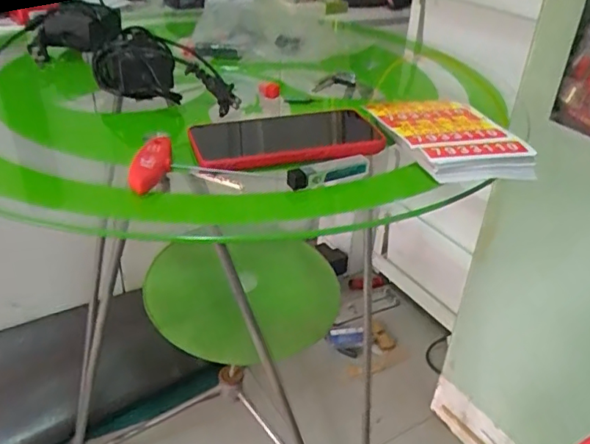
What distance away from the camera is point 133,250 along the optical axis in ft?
3.745

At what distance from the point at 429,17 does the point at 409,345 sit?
686 millimetres

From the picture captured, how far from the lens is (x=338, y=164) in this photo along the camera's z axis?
1.454 ft

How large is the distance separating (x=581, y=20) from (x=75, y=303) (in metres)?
1.004

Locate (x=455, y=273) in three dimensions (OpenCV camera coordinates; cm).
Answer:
(37.2, 12.0, 128.7)

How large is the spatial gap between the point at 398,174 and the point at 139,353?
29.64 inches

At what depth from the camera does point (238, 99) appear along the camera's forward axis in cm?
58.0

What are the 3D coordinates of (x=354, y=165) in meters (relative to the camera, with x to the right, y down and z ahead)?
(0.048, -0.046, 0.448)

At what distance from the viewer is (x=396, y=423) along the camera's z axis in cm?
103.1

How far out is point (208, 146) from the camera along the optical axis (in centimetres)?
55.4

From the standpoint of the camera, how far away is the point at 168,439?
94.4 centimetres

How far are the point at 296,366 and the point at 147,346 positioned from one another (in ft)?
0.942

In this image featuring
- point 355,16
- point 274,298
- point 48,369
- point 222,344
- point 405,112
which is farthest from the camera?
point 355,16

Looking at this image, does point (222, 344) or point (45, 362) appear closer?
point (222, 344)

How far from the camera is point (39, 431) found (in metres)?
0.933

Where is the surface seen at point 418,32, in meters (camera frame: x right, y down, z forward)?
(0.251, -0.383, 1.127)

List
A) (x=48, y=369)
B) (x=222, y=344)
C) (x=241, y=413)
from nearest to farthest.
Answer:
(x=222, y=344) → (x=241, y=413) → (x=48, y=369)

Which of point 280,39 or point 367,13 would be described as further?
point 367,13

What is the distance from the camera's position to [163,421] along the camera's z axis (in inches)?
37.00

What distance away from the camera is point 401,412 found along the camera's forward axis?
3.454 ft

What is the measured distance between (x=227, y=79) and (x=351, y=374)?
689 mm

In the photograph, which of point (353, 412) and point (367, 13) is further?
point (367, 13)

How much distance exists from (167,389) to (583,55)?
85.0 centimetres
